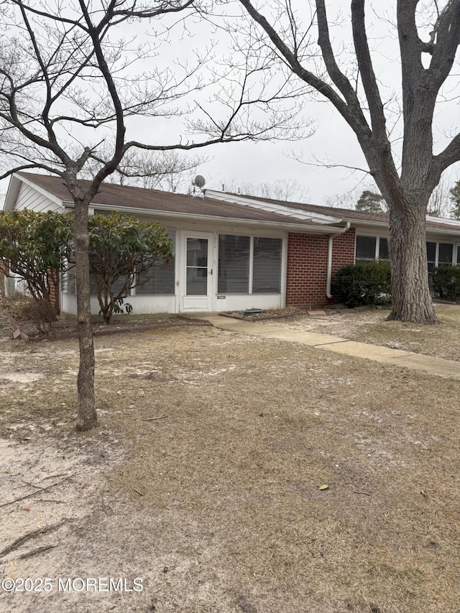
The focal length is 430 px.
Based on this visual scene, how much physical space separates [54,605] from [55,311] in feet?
21.4

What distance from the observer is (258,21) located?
26.9 ft

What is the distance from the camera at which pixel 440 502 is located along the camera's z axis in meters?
2.47

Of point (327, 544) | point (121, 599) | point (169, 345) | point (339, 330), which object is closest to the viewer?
point (121, 599)

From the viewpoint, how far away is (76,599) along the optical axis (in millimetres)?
1760

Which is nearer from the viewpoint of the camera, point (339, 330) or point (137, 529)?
point (137, 529)

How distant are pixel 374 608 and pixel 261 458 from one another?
52.8 inches

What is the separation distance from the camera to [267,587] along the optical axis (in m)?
1.83

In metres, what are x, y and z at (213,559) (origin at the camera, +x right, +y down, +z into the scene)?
(-0.08, 1.16, 1.99)

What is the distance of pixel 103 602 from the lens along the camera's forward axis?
1.75 m

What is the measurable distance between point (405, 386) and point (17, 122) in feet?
15.4

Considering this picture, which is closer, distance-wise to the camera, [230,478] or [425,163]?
[230,478]

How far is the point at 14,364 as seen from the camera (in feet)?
18.2

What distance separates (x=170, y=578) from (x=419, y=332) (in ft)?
24.1

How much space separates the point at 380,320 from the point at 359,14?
250 inches

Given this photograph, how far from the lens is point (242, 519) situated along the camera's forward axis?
229 cm

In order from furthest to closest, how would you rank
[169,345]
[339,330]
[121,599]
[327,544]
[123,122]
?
[339,330], [169,345], [123,122], [327,544], [121,599]

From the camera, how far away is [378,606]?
68.2 inches

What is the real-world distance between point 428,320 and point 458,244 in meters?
10.1

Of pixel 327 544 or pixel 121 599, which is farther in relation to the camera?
pixel 327 544

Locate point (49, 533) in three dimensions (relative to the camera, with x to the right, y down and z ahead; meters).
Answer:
(-0.91, 1.14, 2.18)

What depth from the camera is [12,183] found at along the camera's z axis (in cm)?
1262

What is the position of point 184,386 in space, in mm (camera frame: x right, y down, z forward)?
(-493, 861, 4695)
